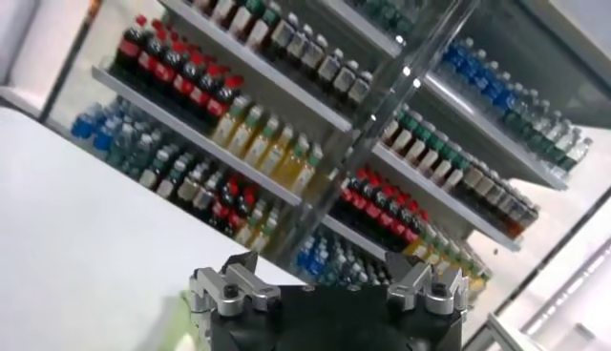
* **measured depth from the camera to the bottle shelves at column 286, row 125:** 4.5 feet.
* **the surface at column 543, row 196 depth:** 5.9 feet.
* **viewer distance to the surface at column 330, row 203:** 4.0 feet.
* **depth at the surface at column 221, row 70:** 4.2 feet.
